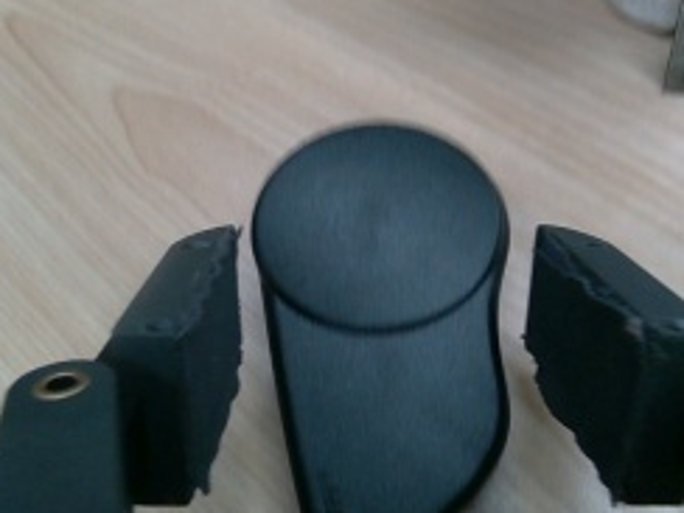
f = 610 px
- Estimate the true distance between the spot at pixel [26, 360] and the spot at pixel [264, 239].
1. 28 mm
2. 58 mm
- 2
- Depth-wise, how much farther is the spot at pixel [222, 180] than the spot at pixel [402, 194]?
1. 30 mm
2. 15 mm
3. 8 mm
4. 4 mm
- 1
- What's the spatial distance between the spot at pixel [152, 77] and the spot at pixel [360, 9]?
1. 117 mm
2. 63 mm
- 2
- Say the depth of the spot at pixel [360, 9].
1. 310 mm
2. 99 mm
3. 56 mm
4. 175 mm
- 4
- Camera-to-spot at pixel [152, 77] range?
1. 80 mm
2. 168 mm
3. 116 mm
4. 55 mm
- 2
- How far does the spot at pixel [37, 388] sit from the spot at pixel [222, 180]?
1. 88 mm
2. 134 mm
- 1
- Give me the range from the camera to the spot at pixel [37, 388].
1. 64 mm
2. 224 mm
3. 120 mm
4. 34 mm
- 1
